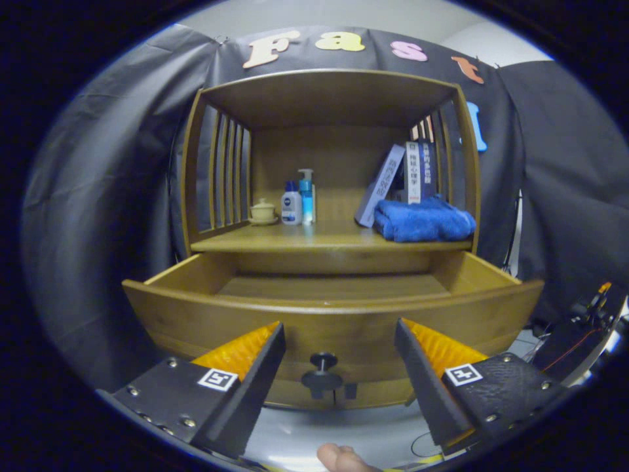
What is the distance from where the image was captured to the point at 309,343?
16.7 cm

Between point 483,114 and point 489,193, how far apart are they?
0.48 meters

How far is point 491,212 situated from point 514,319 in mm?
849

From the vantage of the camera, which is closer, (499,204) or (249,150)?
(249,150)

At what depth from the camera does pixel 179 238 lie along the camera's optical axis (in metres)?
0.69

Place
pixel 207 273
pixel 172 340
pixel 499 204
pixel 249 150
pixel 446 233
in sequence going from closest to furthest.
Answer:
pixel 172 340 → pixel 446 233 → pixel 207 273 → pixel 249 150 → pixel 499 204

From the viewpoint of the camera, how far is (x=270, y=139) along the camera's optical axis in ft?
2.11

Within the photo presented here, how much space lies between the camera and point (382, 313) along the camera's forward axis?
15.5 centimetres

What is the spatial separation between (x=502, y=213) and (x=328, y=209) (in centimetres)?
85.6

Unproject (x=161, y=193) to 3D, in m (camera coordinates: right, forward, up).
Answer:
(-0.582, 0.640, 0.189)

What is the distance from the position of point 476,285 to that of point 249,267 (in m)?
0.47

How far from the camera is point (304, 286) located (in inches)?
16.79

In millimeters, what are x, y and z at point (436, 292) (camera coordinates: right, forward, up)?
(236, 356, -125)

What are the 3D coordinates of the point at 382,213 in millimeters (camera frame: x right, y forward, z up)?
(134, 410, 53)

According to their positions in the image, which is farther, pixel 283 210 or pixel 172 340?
pixel 283 210

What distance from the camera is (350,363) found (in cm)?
16.8

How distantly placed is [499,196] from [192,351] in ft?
3.90

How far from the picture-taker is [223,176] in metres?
0.48

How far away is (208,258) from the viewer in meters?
0.39

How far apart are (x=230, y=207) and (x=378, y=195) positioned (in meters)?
0.38

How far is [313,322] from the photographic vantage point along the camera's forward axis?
0.16 meters

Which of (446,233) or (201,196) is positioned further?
(201,196)

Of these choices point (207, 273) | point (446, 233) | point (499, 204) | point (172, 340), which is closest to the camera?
point (172, 340)
